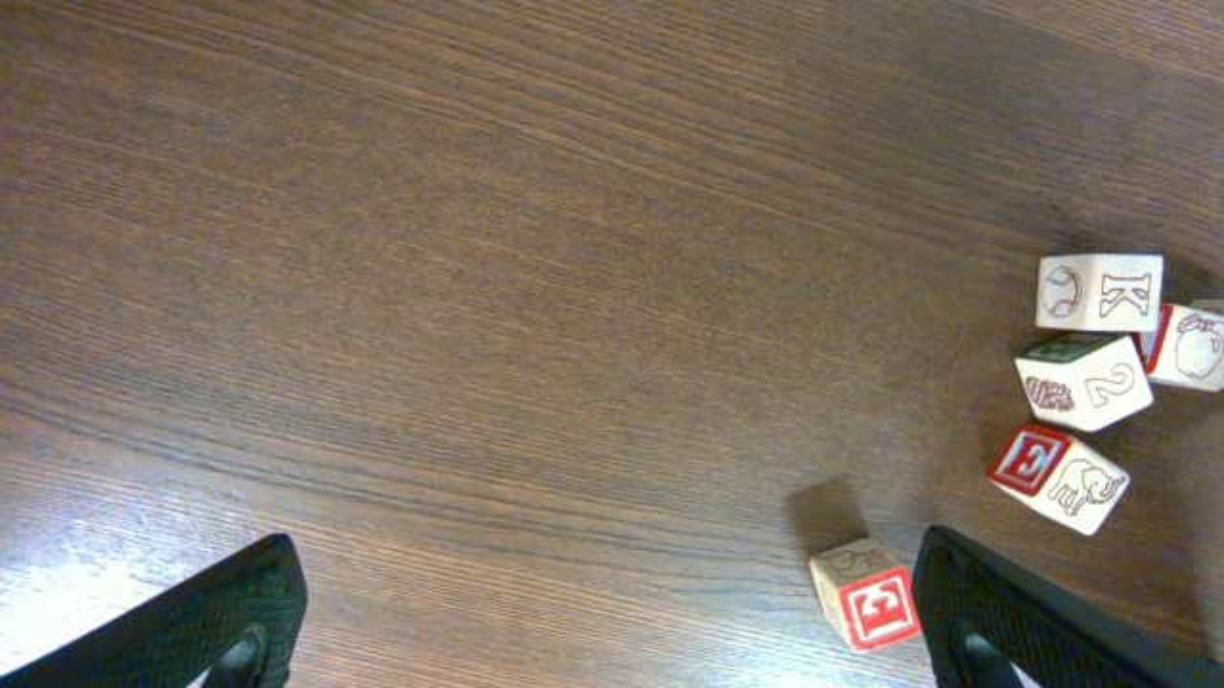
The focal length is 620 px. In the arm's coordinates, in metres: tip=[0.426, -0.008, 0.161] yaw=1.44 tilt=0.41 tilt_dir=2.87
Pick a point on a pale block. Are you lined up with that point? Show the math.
Pale block: at (1081, 371)
Where the gripper would land: (587, 406)
Error right in the picture ≈ 0.195 m
Error up in the picture ≈ 0.018 m
Picture right, in the arm's axes = (cos(yaw), sin(yaw)) = (cos(1.44), sin(1.44)) = (0.130, 0.991)
Picture up, in the arm's axes = (-sin(yaw), cos(yaw)) = (-0.991, 0.130)
Move = error right × picture right + error up × picture up = 0.195 × (0.130, 0.991) + 0.018 × (-0.991, 0.130) = (0.008, 0.196) m
Goal = tip + move = (0.426, -0.008) + (0.008, 0.196) = (0.434, 0.188) m
Distance to move = √(0.008² + 0.196²) = 0.196 m
Lined up (within 0.02 m)? 0.196 ≥ 0.02, so no
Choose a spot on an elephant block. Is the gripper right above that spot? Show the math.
Elephant block: at (861, 576)
Where the gripper would land: (587, 406)
Error right in the picture ≈ 0.111 m
Error up in the picture ≈ -0.066 m
Picture right, in the arm's axes = (cos(yaw), sin(yaw)) = (cos(1.44), sin(1.44)) = (0.130, 0.991)
Picture up, in the arm's axes = (-sin(yaw), cos(yaw)) = (-0.991, 0.130)
Move = error right × picture right + error up × picture up = 0.111 × (0.130, 0.991) + (-0.066) × (-0.991, 0.130) = (0.080, 0.101) m
Goal = tip + move = (0.426, -0.008) + (0.080, 0.101) = (0.506, 0.093) m
Distance to move = √(0.080² + 0.101²) = 0.129 m
Lined up (within 0.02 m)? 0.129 ≥ 0.02, so no
